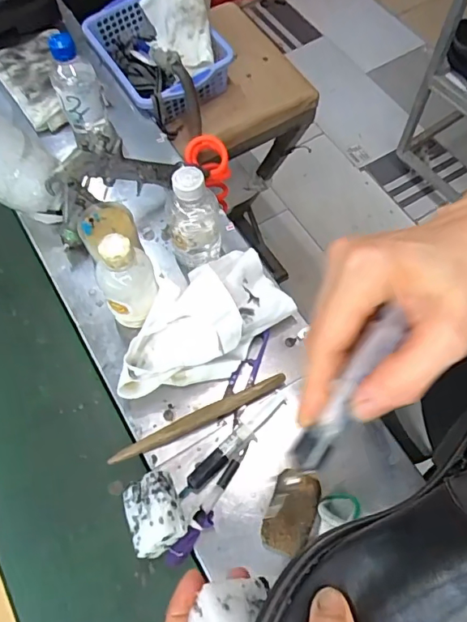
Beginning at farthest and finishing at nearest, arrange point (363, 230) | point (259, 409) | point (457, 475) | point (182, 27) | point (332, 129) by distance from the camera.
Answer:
point (332, 129) > point (363, 230) > point (182, 27) > point (259, 409) > point (457, 475)

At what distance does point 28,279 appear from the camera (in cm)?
62.2

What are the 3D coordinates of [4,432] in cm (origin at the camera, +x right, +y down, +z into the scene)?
(-25.7, 13.7, 53.8)

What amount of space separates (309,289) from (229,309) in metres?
1.094

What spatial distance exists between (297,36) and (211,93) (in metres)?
1.527

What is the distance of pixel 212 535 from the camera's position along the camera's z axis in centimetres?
46.8

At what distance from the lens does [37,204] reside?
583 mm

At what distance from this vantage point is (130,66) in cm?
78.4

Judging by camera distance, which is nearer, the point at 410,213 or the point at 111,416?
the point at 111,416

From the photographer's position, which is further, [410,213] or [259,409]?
[410,213]

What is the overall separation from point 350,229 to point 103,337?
120.6 cm

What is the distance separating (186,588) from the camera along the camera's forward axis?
24.7 centimetres

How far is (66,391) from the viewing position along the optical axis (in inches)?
21.80

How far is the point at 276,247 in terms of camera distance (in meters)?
1.574

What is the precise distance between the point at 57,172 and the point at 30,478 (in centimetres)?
34.1

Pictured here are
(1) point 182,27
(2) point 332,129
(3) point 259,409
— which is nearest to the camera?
(3) point 259,409

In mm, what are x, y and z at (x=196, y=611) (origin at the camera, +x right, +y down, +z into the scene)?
(-18, 148, 237)

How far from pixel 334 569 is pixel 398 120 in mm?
1795

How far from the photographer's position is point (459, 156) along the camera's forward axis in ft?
5.398

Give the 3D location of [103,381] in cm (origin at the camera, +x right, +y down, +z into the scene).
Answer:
(-14.7, 7.9, 54.4)

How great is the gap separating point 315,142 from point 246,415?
1.421 meters

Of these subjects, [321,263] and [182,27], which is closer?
[182,27]

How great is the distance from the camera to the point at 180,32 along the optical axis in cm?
76.8
